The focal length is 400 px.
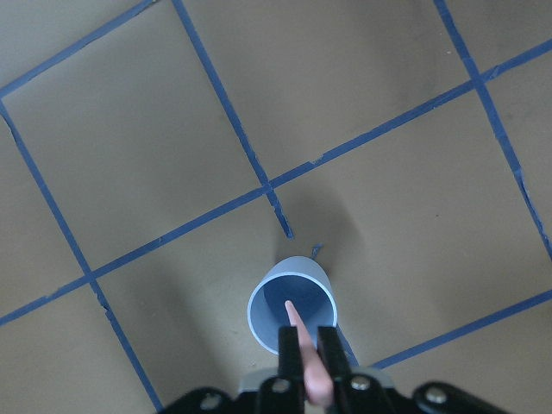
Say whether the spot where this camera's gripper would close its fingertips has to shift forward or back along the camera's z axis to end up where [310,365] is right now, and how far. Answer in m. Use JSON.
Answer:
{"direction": "back", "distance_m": 0.026}

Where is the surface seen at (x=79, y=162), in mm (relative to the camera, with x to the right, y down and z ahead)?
(-233, -48, 460)

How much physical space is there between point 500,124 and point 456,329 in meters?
0.225

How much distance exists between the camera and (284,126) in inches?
17.02

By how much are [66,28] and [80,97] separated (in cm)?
7.7

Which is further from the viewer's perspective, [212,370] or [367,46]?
[212,370]

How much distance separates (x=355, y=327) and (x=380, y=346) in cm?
3.5

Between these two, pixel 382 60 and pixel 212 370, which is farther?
pixel 212 370

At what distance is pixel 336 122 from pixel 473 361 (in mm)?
304

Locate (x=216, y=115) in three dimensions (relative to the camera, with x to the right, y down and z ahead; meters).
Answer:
(-0.071, -0.098, 0.438)

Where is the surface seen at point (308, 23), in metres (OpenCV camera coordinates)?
(0.028, -0.190, 0.418)

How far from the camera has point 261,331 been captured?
36.2 cm

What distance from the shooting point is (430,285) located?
435 mm

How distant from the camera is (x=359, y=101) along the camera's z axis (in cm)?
42.1

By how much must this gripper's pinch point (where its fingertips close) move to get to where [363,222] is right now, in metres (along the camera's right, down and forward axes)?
(0.079, -0.040, 0.276)

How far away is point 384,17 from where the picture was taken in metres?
0.410

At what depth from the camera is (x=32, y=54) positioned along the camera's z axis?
1.483ft

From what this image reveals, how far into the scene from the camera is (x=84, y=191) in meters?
0.463

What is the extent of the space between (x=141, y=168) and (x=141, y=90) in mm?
87

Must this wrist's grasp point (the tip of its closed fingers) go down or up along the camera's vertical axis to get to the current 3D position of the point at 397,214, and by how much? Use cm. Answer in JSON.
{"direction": "up", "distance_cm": 4.9}

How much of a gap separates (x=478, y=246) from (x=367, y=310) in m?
0.137

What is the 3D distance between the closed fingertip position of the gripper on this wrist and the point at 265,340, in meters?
0.209

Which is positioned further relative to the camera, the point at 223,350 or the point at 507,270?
the point at 223,350

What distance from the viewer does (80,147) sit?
458 mm

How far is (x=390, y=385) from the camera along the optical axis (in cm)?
12.5
